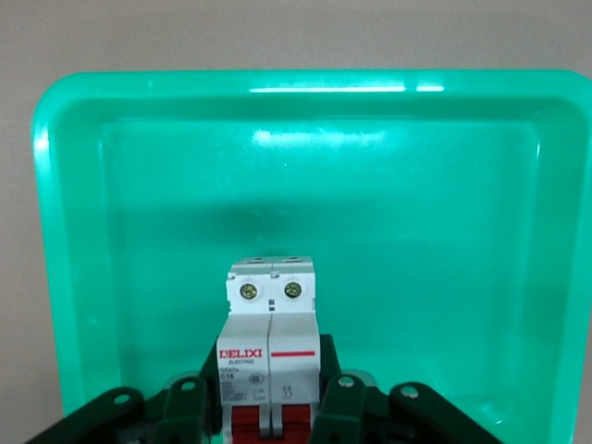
**camera distance: the spot at <533, 48> less than the circuit breaker at pixel <270, 348>?**
No

**Camera-wise, the spot at <229, 227> or the spot at <315, 95>, which is closer?**
The spot at <315, 95>

**The spot at <275, 343> vs the spot at <512, 123>: is the first one farther from the camera?**
No

**How distant is the spot at <408, 207> from the circuit breaker at pixel <270, 348>?**
14.6 cm

**Using depth, how far is the spot at <275, 343> from the spot at <533, 48>?**
23.0 cm

**Say the depth of the spot at <408, 207>.**
23.2 cm

